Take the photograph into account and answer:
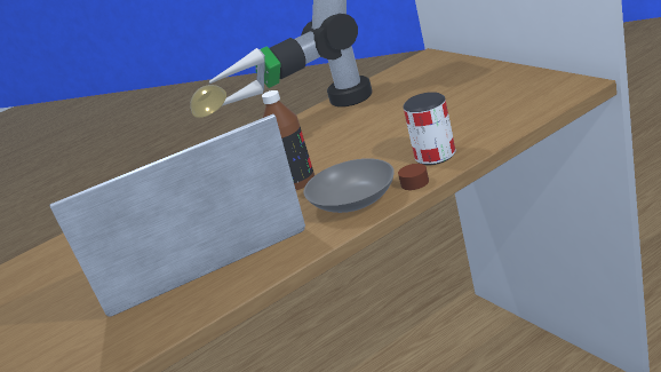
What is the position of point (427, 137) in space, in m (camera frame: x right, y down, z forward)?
(0.167, -0.083, 1.373)

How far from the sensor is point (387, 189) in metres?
1.311

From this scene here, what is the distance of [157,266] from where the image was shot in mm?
1221

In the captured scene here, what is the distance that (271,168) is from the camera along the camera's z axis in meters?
1.226

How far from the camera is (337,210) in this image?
1.294m

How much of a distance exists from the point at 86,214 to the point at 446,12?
102.9cm

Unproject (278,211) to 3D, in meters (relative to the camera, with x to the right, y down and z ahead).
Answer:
(-0.084, 0.040, 1.269)

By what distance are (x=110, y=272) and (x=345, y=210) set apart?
0.384 m

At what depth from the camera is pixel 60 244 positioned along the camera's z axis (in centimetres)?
151.1

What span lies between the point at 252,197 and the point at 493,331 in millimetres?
1121

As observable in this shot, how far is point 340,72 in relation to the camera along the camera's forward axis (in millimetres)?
1733

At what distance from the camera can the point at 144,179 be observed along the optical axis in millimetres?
1143

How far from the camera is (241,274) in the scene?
124.2 centimetres

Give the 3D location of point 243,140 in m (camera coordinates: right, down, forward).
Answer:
(-0.130, -0.068, 1.181)

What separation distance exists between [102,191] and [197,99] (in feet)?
1.638

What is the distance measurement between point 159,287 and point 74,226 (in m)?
0.180

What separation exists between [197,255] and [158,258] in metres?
0.062

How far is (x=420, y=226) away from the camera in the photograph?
270.3 cm
